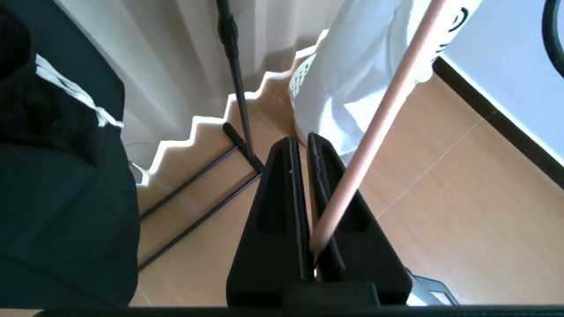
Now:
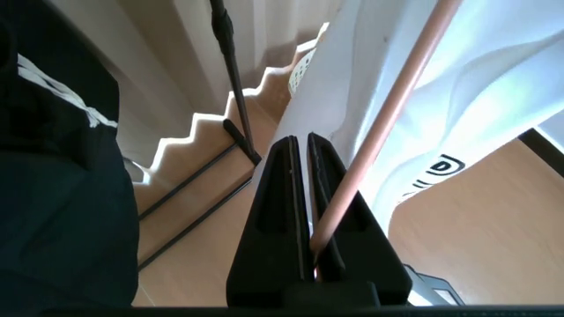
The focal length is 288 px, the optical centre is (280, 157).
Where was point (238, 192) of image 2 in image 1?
[237, 195]
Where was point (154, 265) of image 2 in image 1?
[152, 267]
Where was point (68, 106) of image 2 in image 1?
[79, 106]
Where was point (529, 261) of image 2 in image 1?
[523, 264]
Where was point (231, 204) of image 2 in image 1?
[230, 207]
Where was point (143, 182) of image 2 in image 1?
[142, 184]
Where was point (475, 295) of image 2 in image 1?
[471, 297]
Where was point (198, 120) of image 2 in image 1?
[198, 123]
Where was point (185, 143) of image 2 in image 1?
[185, 146]
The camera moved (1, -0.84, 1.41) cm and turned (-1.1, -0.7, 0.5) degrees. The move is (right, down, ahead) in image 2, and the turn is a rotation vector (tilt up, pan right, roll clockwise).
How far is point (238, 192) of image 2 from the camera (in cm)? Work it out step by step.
In image 1: (237, 195)
Lens distortion: small
With the camera's turn undone = (237, 195) rotated by (1.1, 0.7, -0.5) degrees = (241, 190)
Shift in x = 241 - 238 = 3 px, too small to triangulate
Depth by eye ≈ 121.8 cm
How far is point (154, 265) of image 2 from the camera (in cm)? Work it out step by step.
In image 1: (152, 267)
Lens distortion: small
With the camera's turn undone = (152, 267) rotated by (1.1, 0.7, -0.5) degrees = (158, 261)
Shift in x = 158 - 154 = 4 px, too small to triangulate
Depth by eye ≈ 114.3 cm
